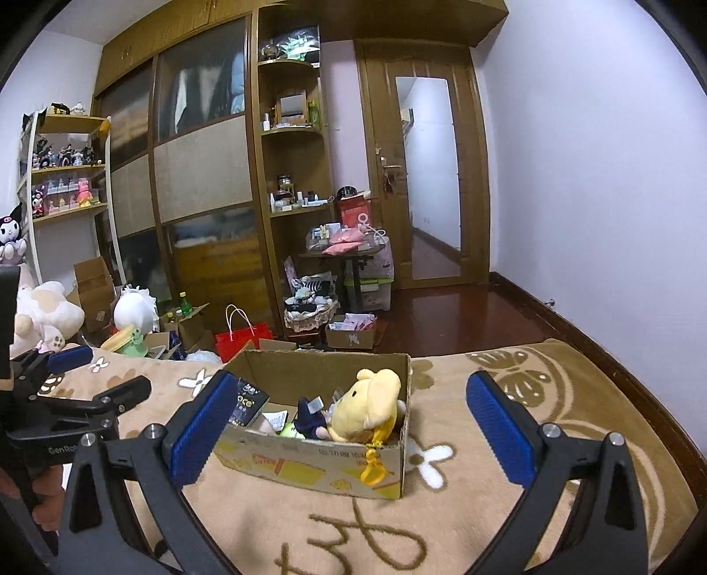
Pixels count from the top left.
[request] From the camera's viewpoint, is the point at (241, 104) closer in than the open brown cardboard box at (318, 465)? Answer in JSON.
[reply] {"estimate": false}
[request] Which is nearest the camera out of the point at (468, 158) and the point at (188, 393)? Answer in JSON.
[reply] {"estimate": "point at (188, 393)"}
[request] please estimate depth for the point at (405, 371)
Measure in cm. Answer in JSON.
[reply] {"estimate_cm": 32.8}
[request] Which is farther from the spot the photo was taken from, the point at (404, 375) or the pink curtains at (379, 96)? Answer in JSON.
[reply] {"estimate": null}
